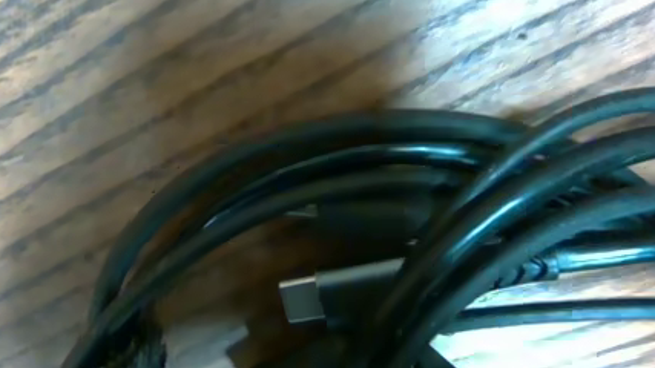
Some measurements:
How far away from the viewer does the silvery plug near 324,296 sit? 8.7 cm
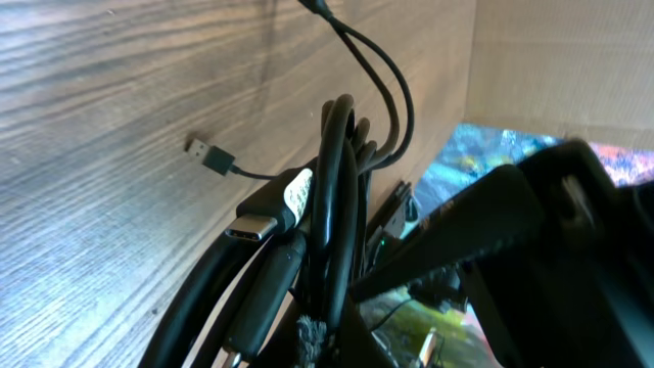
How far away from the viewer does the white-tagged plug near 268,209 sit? 8.6 cm
